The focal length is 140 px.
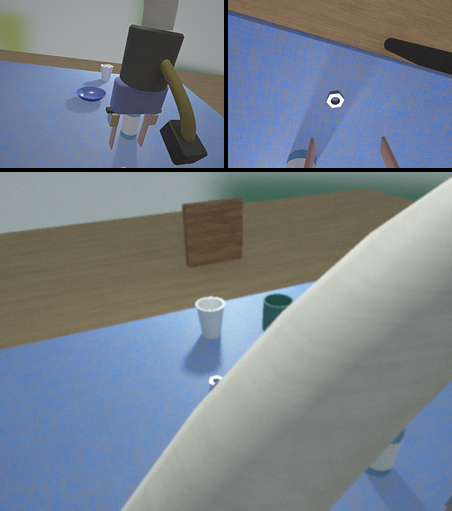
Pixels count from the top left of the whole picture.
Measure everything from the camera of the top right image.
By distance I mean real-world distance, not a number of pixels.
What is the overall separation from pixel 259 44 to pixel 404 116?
21.5 cm

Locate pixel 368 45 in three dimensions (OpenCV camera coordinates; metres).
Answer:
(0.200, -0.274, 0.963)

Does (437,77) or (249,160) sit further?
(249,160)

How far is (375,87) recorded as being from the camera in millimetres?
182

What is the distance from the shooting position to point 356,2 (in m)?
0.849

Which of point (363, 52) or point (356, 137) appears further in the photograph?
point (356, 137)

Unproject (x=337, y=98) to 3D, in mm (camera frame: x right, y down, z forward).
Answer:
(-3, 20, 184)

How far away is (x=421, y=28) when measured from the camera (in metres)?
0.943

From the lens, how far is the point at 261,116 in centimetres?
18.7

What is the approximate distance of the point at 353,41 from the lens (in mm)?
946

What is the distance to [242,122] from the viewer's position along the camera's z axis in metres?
0.189

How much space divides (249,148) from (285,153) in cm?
5.2

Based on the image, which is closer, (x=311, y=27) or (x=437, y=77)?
(x=437, y=77)

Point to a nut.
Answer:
(336, 102)

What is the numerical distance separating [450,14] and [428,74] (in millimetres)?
1072

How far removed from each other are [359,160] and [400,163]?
0.077 meters

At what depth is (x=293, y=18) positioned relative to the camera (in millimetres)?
860

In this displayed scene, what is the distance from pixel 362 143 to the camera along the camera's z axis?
223 mm
